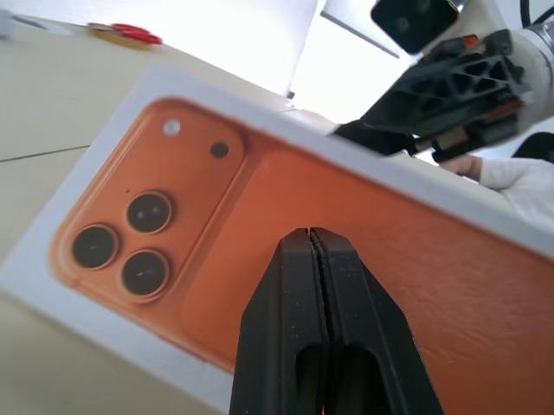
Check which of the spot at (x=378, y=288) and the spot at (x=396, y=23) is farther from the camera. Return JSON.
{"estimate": "spot at (x=396, y=23)"}
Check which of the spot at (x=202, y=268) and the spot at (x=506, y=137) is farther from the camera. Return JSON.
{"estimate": "spot at (x=506, y=137)"}
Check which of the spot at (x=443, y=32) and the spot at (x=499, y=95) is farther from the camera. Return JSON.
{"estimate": "spot at (x=443, y=32)"}
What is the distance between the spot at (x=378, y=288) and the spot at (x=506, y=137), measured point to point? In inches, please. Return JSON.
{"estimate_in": 5.9}
